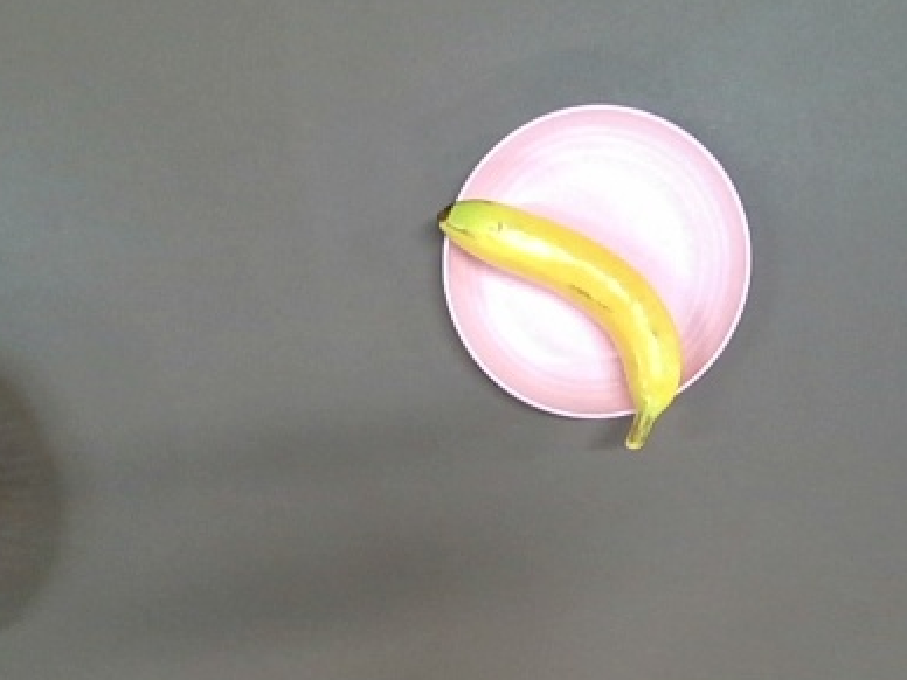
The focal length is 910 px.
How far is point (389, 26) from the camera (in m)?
0.571
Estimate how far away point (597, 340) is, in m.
0.600
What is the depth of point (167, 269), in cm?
60.9
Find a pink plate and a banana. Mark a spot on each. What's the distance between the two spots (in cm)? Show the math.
Pink plate: pixel (615, 171), depth: about 58.0 cm
Banana: pixel (522, 241), depth: about 55.5 cm
Gap in the image plane: about 7.9 cm
Depth gap = 58.0 - 55.5 = 2.5 cm
Straight-line distance = sqrt(gap in the image plane^2 + depth gap^2) = sqrt(7.9^2 + 2.5^2) = 8.3 cm
